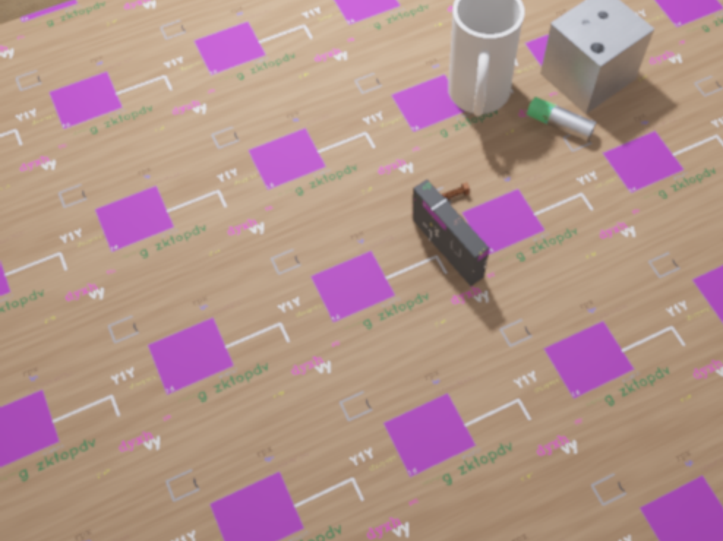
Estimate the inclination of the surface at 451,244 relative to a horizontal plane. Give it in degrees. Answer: 89
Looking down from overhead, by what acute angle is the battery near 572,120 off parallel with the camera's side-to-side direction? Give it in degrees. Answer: 31
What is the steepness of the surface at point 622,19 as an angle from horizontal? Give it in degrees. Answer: 0
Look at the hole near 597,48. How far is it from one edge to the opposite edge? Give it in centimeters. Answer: 1.5
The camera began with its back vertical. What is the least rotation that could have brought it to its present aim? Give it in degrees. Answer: 61
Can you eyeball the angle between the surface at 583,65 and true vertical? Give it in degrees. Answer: 0
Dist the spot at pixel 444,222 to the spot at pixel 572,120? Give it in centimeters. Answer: 20.3
